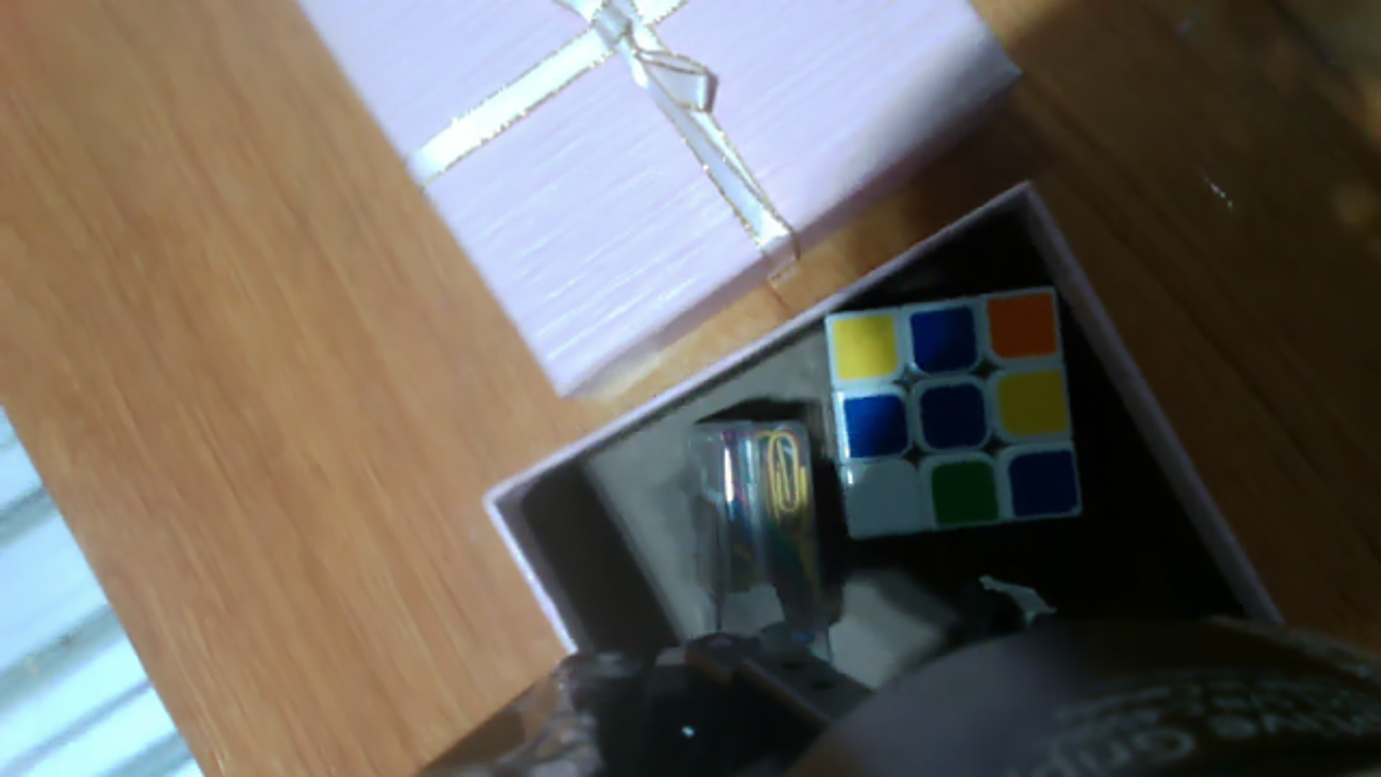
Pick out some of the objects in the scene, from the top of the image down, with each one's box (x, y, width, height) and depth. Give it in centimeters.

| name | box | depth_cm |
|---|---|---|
| lilac gift box lid | [300, 0, 718, 395] | 26.6 |
| open gift box | [488, 186, 789, 498] | 28.9 |
| rubik's cube | [826, 287, 255, 250] | 23.3 |
| clear plastic case | [688, 421, 141, 237] | 24.8 |

